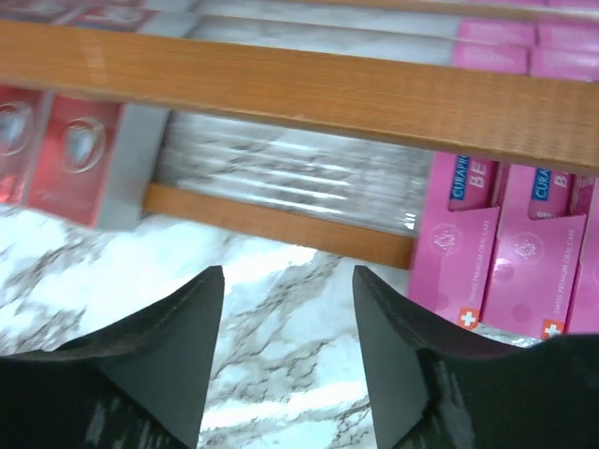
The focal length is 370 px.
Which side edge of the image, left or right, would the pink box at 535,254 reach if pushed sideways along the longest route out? left
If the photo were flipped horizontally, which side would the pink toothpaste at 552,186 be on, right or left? left
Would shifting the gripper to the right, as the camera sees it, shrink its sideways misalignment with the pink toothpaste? yes
